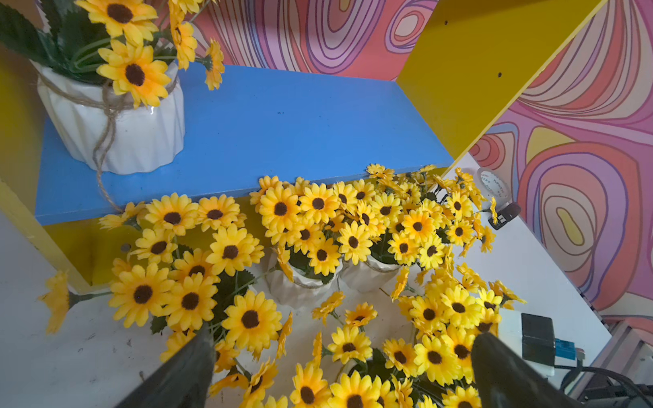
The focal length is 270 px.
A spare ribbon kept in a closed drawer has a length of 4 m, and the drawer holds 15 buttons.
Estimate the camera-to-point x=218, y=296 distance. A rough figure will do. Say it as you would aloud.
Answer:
twenty-three centimetres
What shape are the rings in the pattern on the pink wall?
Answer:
Rounded, wavy ovals
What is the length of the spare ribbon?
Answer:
The spare ribbon is 4 m long.
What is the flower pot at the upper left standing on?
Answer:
The blue shelf
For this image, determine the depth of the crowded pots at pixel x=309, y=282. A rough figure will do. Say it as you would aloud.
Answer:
thirty-one centimetres
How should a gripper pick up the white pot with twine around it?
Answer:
Grip the pot's body gently, not the flowers
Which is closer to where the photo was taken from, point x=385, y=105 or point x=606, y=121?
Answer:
point x=385, y=105
